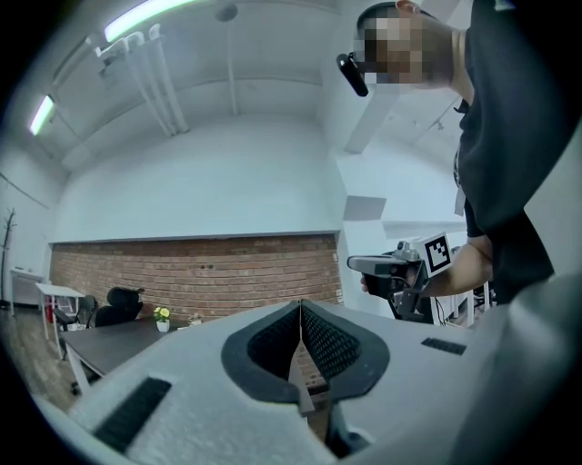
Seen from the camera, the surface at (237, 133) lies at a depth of 1.26 m.
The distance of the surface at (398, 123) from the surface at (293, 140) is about 1.77 m.
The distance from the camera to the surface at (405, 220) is 1.18 m.
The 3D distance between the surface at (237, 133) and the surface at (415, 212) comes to 2.17 m.
